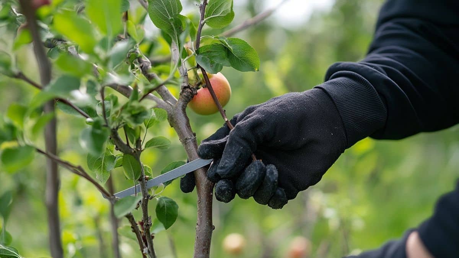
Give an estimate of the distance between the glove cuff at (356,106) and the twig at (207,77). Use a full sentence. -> Taking depth into account, the glove cuff at (356,106) and the twig at (207,77) are 7.2 in apart.
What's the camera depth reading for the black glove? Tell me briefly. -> The black glove is at a depth of 28.3 in.
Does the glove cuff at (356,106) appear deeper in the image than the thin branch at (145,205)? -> yes
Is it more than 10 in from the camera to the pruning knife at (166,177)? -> yes
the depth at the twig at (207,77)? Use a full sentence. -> Seen from the camera, the twig at (207,77) lies at a depth of 28.1 in.
